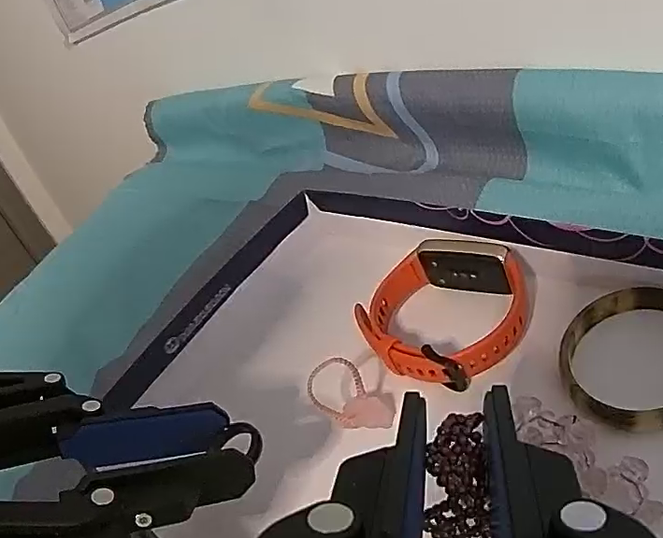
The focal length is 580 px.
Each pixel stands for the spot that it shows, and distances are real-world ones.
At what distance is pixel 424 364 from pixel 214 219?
24.5 cm

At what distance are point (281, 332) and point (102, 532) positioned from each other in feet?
0.515

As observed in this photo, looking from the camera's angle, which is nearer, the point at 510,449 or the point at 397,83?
the point at 510,449

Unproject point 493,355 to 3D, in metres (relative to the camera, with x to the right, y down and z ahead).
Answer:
(0.061, 0.033, 0.209)

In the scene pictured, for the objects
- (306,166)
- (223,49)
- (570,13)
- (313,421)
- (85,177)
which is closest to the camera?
(313,421)

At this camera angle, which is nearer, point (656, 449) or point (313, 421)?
point (656, 449)

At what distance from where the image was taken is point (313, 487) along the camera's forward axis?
210 millimetres

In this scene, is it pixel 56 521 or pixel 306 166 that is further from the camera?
pixel 306 166

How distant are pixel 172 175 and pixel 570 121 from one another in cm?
36.2

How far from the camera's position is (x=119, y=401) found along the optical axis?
0.852ft

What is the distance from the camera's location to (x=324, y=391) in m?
0.243

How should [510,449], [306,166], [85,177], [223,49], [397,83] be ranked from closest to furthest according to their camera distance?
1. [510,449]
2. [397,83]
3. [306,166]
4. [223,49]
5. [85,177]

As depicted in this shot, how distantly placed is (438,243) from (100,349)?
0.763 ft

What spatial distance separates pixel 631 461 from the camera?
15.5 cm

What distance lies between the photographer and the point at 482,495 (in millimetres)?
112

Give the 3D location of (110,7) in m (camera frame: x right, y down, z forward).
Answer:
(-0.255, -0.281, 0.553)

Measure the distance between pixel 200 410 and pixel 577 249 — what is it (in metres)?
0.157

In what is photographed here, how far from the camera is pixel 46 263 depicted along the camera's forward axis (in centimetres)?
49.7

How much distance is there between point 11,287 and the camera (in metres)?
1.352

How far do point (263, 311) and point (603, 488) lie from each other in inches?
7.70

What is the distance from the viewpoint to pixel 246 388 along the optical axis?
10.42 inches

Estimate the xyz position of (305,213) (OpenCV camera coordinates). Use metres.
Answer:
(-0.015, -0.031, 0.323)

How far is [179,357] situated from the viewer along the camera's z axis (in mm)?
279
